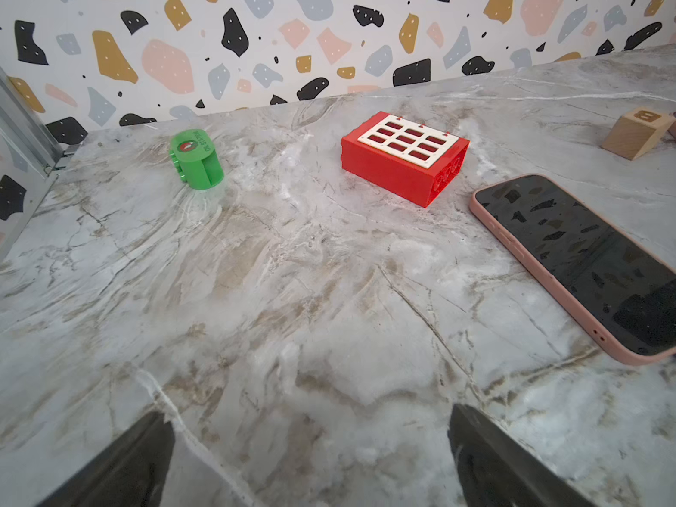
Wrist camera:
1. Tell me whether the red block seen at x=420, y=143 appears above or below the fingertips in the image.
In the image, the red block seen at x=420, y=143 is above the fingertips.
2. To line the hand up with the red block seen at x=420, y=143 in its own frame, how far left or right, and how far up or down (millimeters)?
The alignment correction needed for the red block seen at x=420, y=143 in the gripper's own frame is 98 mm to the right and 57 mm up.
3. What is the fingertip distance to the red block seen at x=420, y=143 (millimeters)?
The fingertips are 239 mm from the red block seen at x=420, y=143.
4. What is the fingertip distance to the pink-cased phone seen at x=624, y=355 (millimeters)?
The fingertips are 190 mm from the pink-cased phone seen at x=624, y=355.
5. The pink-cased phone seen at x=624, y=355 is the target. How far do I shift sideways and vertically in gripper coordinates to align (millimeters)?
In the gripper frame, pointing the fingers straight at the pink-cased phone seen at x=624, y=355 calls for a shift of 178 mm to the right and 31 mm down.
